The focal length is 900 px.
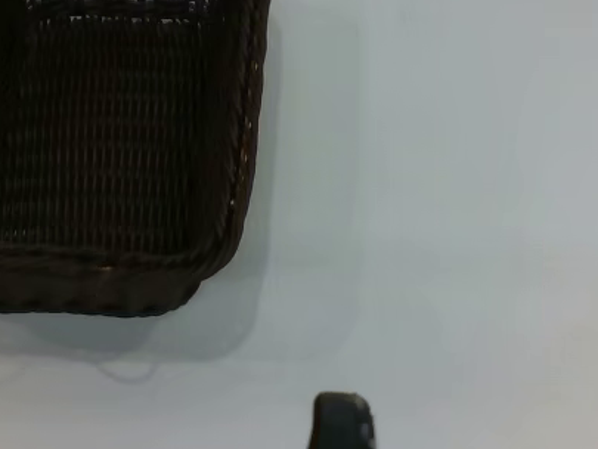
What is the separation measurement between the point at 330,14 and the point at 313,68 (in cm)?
5.1

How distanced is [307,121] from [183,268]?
0.170 m

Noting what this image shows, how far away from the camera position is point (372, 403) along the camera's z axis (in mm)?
489

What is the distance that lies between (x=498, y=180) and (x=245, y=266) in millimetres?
167

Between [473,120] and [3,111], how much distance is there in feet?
1.015

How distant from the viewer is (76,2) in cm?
64.4

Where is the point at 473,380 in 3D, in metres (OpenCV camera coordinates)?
(0.094, 0.085, 0.497)

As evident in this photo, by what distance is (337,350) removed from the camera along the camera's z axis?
0.502 meters

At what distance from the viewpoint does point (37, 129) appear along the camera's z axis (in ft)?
1.925

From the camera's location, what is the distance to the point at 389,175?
1.845ft

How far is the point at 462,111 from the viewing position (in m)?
0.589

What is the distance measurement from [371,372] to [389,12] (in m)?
0.268

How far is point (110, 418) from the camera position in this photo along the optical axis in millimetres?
478

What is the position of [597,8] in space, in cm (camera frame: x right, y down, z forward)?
(20.9, -15.3, 64.7)

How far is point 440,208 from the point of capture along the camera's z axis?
0.551m

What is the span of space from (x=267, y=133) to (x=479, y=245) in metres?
0.150

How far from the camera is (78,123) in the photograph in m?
0.591

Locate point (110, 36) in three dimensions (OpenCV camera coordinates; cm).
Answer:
(-13.5, -13.5, 63.5)
